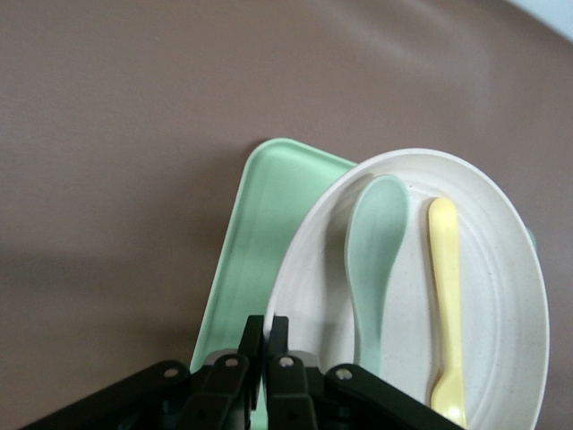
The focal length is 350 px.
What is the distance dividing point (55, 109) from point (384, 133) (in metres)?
0.274

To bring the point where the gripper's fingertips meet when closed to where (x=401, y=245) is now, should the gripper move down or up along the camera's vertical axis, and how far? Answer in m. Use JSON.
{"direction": "up", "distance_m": 0.048}

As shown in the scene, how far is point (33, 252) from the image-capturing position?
0.243m

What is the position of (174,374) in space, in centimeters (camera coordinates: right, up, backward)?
(-3.7, -4.9, -11.0)

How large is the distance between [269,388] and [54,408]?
247 mm

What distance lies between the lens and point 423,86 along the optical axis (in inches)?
13.77

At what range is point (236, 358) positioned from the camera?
0.120m

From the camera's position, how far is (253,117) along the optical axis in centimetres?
29.0

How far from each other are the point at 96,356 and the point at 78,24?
242 mm

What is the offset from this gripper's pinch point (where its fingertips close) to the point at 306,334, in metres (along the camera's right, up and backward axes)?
(0.019, 0.006, -0.003)

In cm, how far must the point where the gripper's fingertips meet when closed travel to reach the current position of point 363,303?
5.2

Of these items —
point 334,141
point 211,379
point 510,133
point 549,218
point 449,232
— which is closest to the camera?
point 211,379

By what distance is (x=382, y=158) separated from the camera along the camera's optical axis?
173 millimetres

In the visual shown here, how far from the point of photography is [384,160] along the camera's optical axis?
6.86 inches

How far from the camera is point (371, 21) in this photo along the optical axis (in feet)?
1.056

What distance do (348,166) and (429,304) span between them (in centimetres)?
15.1

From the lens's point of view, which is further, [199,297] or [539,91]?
[539,91]

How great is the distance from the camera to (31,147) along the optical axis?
237 mm

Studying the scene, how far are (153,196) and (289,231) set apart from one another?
0.382 ft

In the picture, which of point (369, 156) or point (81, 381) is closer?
point (81, 381)

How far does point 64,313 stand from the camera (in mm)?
253

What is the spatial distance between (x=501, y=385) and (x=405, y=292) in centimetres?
9.2

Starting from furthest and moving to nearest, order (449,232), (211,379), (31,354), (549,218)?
(549,218) > (31,354) > (449,232) > (211,379)

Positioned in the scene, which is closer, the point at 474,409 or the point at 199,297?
the point at 474,409

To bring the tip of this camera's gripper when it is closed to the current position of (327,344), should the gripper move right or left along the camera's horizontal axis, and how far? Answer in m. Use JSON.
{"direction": "right", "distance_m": 0.029}

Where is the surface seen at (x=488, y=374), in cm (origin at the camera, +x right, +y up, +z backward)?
(12.6, -9.9, -21.8)

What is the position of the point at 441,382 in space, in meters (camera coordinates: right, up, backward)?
(0.091, -0.097, -0.204)
